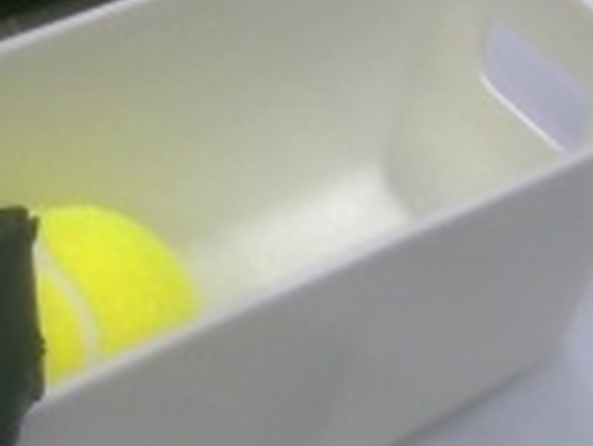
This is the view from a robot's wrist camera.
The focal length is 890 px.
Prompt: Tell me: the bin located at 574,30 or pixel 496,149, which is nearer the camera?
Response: the bin located at 574,30

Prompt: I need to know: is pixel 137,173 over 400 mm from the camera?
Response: no

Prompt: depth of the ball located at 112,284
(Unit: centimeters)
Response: roughly 20.1 cm

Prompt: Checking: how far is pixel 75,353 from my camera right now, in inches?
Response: roughly 7.5 in

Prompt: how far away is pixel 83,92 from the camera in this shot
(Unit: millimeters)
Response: roughly 216 mm

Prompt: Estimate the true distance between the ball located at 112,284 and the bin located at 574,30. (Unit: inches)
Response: roughly 4.9 in

